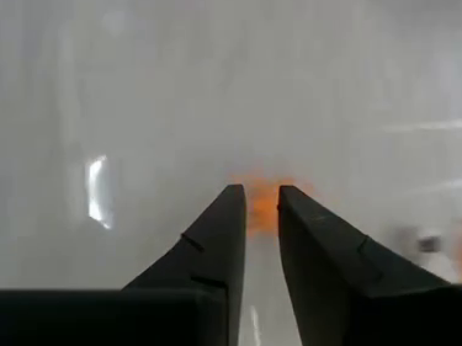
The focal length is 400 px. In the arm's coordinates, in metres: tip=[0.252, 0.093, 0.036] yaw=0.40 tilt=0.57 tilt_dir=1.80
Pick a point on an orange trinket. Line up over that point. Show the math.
Orange trinket: at (263, 213)
Going straight down, the gripper lands at: (246, 213)
Gap right in the image ≈ 0.006 m
Gap up in the image ≈ 0.000 m
Image right, in the arm's axes = (cos(yaw), sin(yaw)) = (cos(0.40), sin(0.40)) = (0.921, 0.389)
Image up, in the arm's axes = (-sin(yaw), cos(yaw)) = (-0.389, 0.921)
Move = gap right × image right + gap up × image up = 0.006 × (0.921, 0.389) + 0.000 × (-0.389, 0.921) = (0.006, 0.002) m
Target = tip + move = (0.252, 0.093) + (0.006, 0.002) = (0.258, 0.095) m
Length of the move = √(0.006² + 0.002²) = 0.006 m
Lined up before moving (within 0.02 m)? 0.006 < 0.02, so yes
